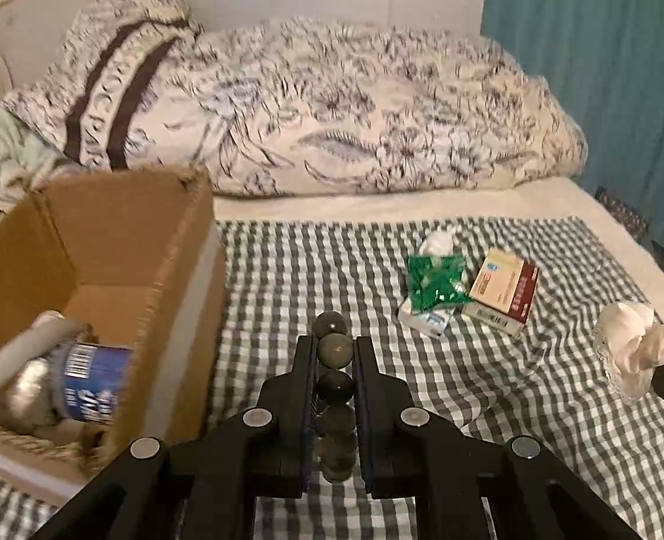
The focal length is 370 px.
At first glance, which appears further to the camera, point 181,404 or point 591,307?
point 591,307

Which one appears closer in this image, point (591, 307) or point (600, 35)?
point (591, 307)

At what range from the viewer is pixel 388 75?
67.6cm

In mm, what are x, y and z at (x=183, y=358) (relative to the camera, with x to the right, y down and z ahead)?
(-96, 58, 219)

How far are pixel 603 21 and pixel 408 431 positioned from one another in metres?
1.803

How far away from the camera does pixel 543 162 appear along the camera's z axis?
63.9 centimetres

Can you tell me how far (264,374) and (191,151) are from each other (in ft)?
1.160

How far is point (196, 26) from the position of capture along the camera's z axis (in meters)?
0.812

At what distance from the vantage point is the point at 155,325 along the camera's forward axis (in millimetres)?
182

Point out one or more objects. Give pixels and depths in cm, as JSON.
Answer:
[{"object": "checked cloth", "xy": [465, 383], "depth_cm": 32.7}]

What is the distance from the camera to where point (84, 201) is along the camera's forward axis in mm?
321

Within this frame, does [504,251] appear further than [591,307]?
Yes

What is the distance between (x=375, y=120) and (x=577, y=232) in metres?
0.389

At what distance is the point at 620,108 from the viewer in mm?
1219

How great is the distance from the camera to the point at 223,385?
309 mm

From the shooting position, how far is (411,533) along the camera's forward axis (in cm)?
20.9

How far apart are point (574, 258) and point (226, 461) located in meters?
0.565

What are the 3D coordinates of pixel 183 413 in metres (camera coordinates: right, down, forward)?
(-0.095, 0.093, 0.209)
